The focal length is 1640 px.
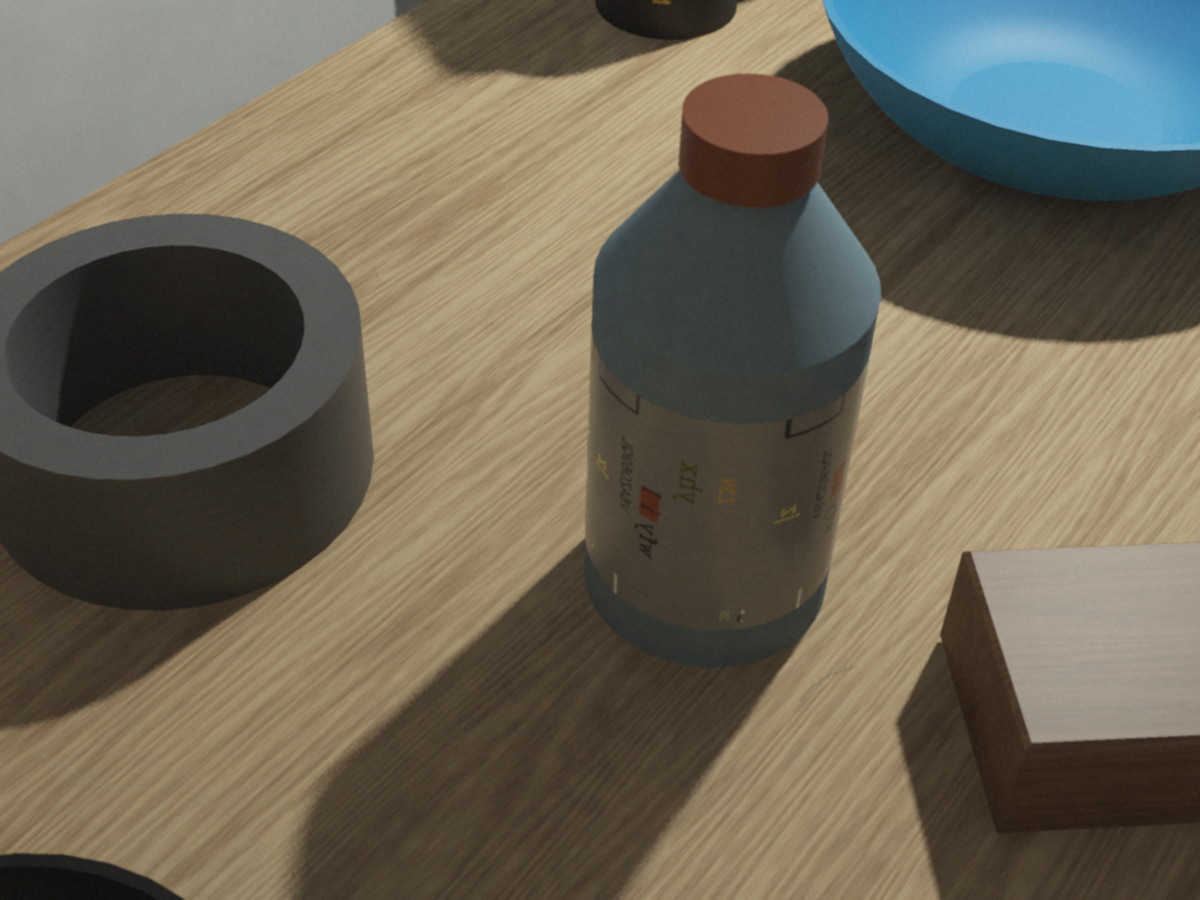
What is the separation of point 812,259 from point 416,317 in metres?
0.19

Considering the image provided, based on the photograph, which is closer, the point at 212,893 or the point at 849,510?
the point at 212,893

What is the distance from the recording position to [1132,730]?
36.0 cm

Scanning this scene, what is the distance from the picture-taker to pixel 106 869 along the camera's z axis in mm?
331

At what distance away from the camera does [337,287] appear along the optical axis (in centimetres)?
44.1

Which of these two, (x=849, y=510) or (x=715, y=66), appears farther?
(x=715, y=66)

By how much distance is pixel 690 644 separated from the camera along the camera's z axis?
407 mm

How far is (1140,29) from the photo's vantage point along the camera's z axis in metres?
0.62

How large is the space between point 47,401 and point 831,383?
22.5 cm

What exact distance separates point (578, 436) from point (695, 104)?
15.2 cm

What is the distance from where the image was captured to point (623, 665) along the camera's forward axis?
41.3 centimetres

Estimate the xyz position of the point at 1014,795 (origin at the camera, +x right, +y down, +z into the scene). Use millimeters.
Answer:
(93, 78, 368)

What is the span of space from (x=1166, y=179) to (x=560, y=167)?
0.20 meters

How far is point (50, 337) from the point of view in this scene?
44.7 centimetres

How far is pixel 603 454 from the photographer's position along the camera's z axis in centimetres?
38.5

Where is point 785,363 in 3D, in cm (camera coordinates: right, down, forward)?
(3.9, -1.8, 34.4)

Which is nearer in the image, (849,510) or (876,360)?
(849,510)
